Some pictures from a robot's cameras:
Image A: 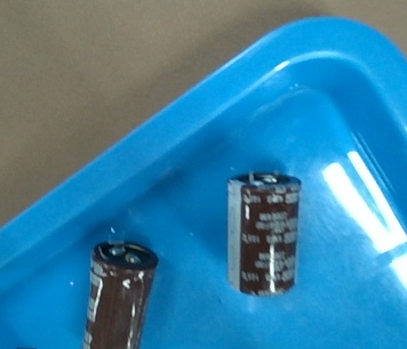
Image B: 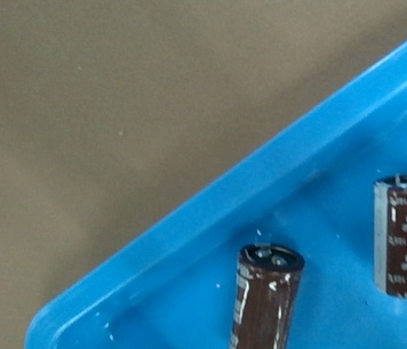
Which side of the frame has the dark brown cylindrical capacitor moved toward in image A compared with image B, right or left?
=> Left.
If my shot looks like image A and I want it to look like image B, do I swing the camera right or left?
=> Left.
